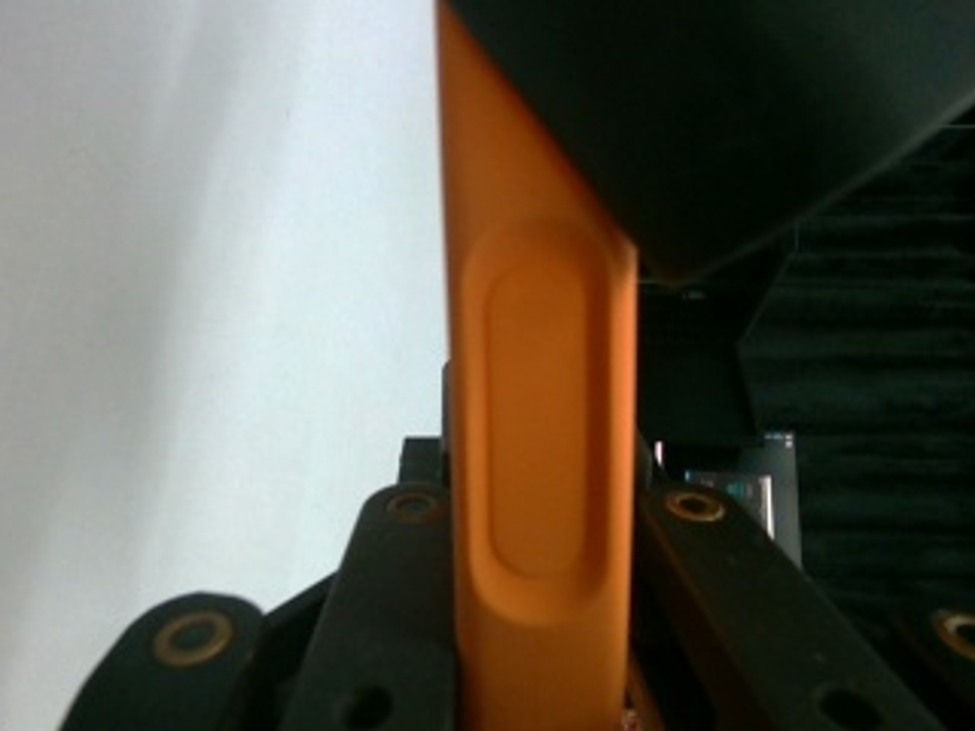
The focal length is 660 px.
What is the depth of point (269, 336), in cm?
23.6
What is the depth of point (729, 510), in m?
0.073
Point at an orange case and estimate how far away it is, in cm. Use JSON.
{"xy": [540, 260], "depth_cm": 4.7}
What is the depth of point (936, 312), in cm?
219.5
